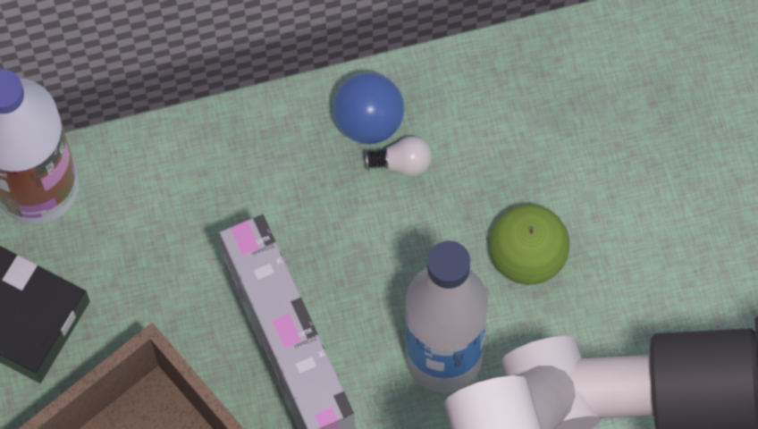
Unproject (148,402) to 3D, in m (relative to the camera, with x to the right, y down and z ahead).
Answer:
(-0.178, 0.145, 2.087)

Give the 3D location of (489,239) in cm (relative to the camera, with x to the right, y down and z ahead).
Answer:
(8.7, 2.0, 213.3)

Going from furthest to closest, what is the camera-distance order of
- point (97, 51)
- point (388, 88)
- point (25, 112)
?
point (97, 51), point (388, 88), point (25, 112)

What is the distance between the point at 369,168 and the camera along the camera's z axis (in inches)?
84.22

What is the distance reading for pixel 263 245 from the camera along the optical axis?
203.5 centimetres

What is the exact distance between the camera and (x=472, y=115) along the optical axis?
7.113 feet

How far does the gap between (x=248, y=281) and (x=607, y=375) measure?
33.5cm

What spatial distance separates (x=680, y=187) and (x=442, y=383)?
25.6 cm

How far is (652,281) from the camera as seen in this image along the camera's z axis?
6.955 ft

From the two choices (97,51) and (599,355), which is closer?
(599,355)

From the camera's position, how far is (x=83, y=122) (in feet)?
8.798

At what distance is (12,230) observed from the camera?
84.18 inches

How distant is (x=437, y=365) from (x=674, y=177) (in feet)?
0.887

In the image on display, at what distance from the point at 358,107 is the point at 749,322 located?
1.142ft

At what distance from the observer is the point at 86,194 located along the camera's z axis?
2.148 meters

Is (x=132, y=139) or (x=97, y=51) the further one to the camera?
(x=97, y=51)

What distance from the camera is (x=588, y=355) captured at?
210.0 cm

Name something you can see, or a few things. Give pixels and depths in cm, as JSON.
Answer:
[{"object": "bulb", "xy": [402, 156], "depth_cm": 212.6}, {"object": "bottle", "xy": [445, 320], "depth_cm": 194.2}]
